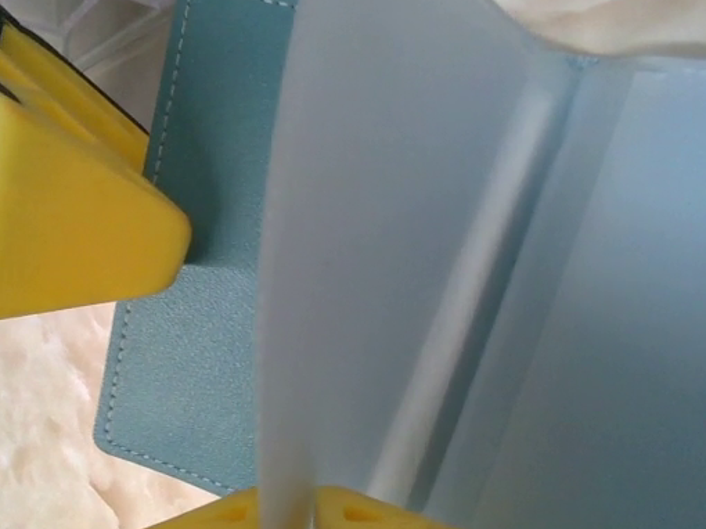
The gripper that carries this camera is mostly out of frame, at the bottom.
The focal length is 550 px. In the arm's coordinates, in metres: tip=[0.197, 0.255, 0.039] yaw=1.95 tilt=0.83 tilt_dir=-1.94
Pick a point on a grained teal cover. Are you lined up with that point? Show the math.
Grained teal cover: at (204, 245)
Going straight down, the gripper lands at: (356, 490)
Offset right in the image ≈ -0.023 m
Offset up in the image ≈ 0.049 m
Image right, in the arm's axes = (cos(yaw), sin(yaw)) = (cos(1.95), sin(1.95)) = (-0.370, 0.929)
Image up, in the arm's axes = (-sin(yaw), cos(yaw)) = (-0.929, -0.370)
Move = offset right × image right + offset up × image up = -0.023 × (-0.370, 0.929) + 0.049 × (-0.929, -0.370) = (-0.037, -0.039) m
Target = tip + move = (0.197, 0.255) + (-0.037, -0.039) = (0.160, 0.216) m
Length of the move = √((-0.037)² + (-0.039)²) = 0.054 m
Lined up (within 0.02 m)? 0.054 ≥ 0.02, so no
